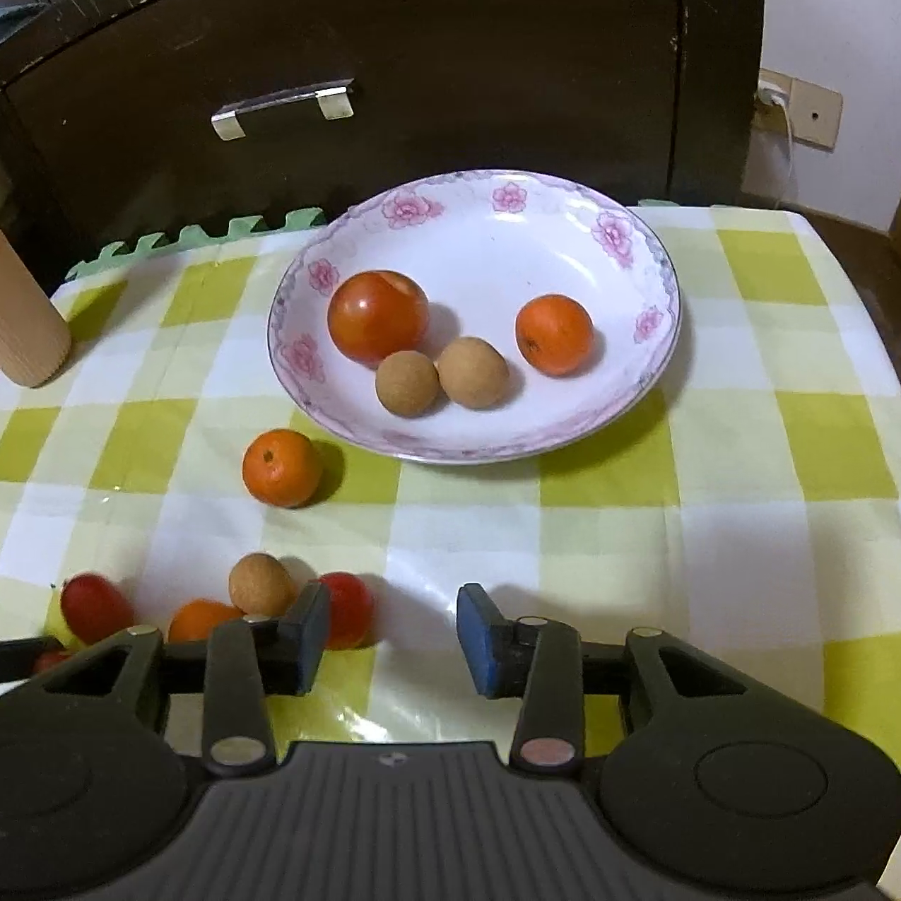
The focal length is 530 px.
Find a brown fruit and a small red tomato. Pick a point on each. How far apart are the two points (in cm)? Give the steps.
Brown fruit: pixel (471, 369), depth ≈ 19.9 cm
Small red tomato: pixel (353, 605), depth ≈ 17.7 cm
Difference across the image ≈ 9.6 cm
Depth difference = 19.9 − 17.7 = 2.2 cm
Distance = √(difference across the image² + depth difference²) = √(9.6² + 2.2²) = 9.8 cm
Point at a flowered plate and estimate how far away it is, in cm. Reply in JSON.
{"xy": [487, 242], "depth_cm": 26.3}
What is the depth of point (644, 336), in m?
0.19
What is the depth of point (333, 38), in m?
0.22
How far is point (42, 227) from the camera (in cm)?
37.4
